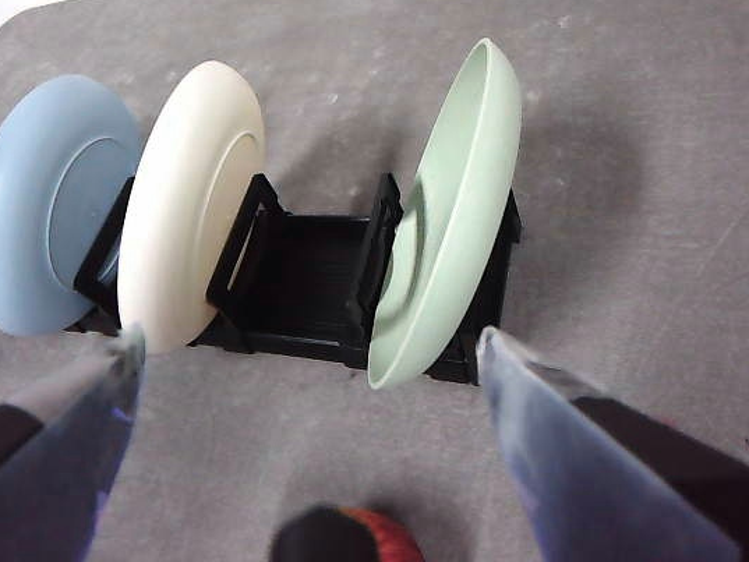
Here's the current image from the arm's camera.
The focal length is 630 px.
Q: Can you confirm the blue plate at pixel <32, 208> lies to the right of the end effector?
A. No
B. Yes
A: A
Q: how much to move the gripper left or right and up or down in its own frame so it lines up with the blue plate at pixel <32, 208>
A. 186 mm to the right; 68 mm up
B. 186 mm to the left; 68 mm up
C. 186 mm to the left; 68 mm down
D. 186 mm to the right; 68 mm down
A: C
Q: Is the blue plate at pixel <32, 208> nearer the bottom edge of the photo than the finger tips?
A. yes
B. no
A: B
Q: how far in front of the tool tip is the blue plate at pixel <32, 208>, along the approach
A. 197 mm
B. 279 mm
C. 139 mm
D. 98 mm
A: B
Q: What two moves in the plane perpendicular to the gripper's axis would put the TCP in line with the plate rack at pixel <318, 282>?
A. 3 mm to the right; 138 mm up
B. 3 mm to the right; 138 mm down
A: B
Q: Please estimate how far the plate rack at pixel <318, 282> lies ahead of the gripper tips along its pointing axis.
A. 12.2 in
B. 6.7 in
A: A
